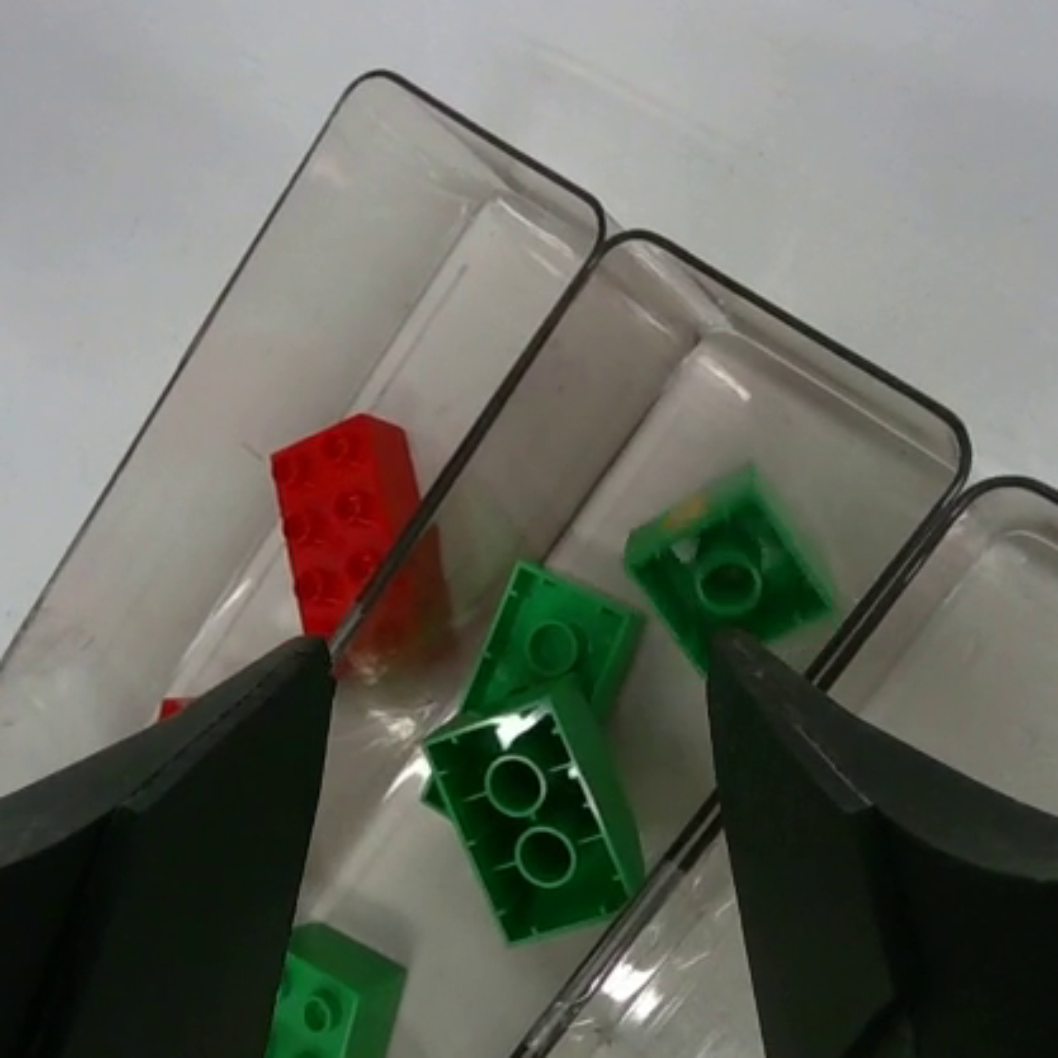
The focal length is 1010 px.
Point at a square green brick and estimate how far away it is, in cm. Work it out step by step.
Pixel: (556, 630)
Opposite edges: (489, 634), (619, 686)
Size in the image = √((619 − 489)² + (686 − 634)²) = 140 px
True size ≈ 3.3 cm
Distance from the camera = focal length × true size ÷ size in the image = 1010 × 3.3 ÷ 140 = 23.8 cm
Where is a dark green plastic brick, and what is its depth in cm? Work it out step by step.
Pixel: (539, 810)
Opposite edges: (502, 714), (579, 924)
Size in the image = √((579 − 502)² + (924 − 714)²) = 224 px
True size ≈ 4.5 cm
Distance from the camera = focal length × true size ÷ size in the image = 1010 × 4.5 ÷ 224 = 20.3 cm
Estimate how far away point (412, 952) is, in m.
0.254
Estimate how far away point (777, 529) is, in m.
0.200
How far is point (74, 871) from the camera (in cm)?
7.1
